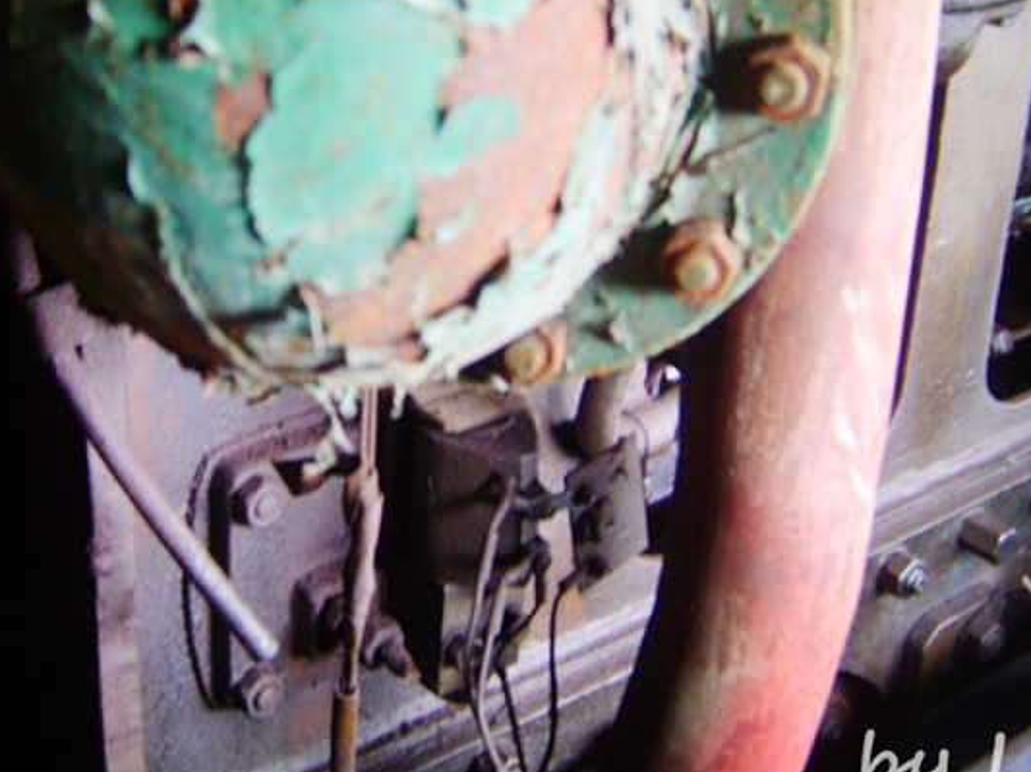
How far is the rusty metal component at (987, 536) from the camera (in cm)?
121.5
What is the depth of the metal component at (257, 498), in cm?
76.0
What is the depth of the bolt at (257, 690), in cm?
80.0
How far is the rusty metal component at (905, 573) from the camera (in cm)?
114.9
